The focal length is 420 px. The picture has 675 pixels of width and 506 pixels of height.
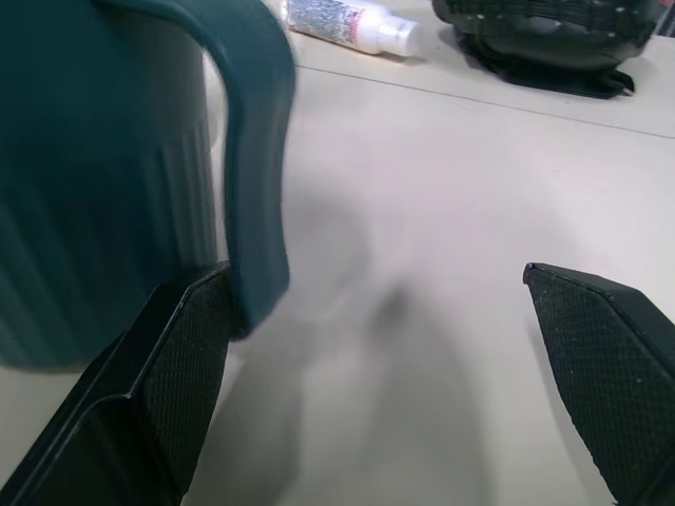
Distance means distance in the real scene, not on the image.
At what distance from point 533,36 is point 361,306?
0.878 ft

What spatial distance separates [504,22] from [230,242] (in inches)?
11.85

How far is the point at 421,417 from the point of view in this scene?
0.333 feet

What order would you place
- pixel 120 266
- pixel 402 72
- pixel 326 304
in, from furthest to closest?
1. pixel 402 72
2. pixel 326 304
3. pixel 120 266

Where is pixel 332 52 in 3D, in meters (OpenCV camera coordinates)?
(0.000, -0.156, 0.322)

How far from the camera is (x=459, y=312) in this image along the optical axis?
129 millimetres

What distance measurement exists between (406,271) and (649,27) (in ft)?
0.914

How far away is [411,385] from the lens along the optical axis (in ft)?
0.355

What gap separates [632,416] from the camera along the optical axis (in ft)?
0.206

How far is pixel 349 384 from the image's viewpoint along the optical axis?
0.107 m

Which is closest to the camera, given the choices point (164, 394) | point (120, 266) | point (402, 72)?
point (164, 394)

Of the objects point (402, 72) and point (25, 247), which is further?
point (402, 72)

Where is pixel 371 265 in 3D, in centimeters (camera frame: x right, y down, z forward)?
(1.4, 0.4, 14.3)

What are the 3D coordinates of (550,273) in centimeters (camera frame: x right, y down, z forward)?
(4.7, 0.5, 8.9)

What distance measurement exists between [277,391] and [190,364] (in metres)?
0.039

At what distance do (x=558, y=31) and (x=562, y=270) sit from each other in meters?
0.270

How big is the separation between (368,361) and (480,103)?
0.225m

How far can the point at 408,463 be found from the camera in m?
0.093

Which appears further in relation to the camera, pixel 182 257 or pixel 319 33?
pixel 319 33

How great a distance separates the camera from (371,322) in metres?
0.124

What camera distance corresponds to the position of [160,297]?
70 mm

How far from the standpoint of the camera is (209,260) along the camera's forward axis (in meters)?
0.102

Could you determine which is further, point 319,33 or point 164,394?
point 319,33
